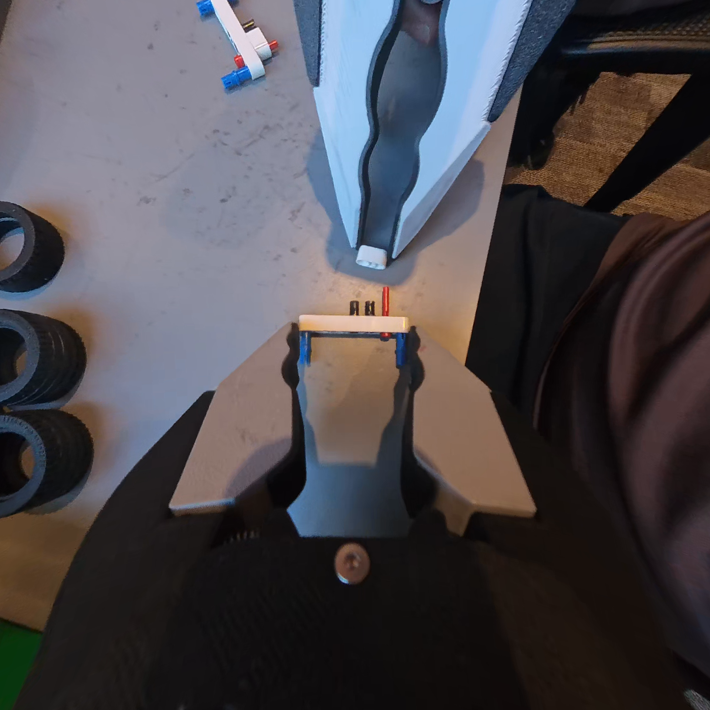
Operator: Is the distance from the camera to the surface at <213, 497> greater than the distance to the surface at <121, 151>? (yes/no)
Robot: no
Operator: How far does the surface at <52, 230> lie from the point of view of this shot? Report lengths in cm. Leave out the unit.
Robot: 15.3
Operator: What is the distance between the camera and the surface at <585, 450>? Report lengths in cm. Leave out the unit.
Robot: 19.4
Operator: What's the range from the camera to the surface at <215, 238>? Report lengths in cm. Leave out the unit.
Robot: 15.9
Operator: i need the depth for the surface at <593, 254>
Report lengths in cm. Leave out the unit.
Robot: 24.8
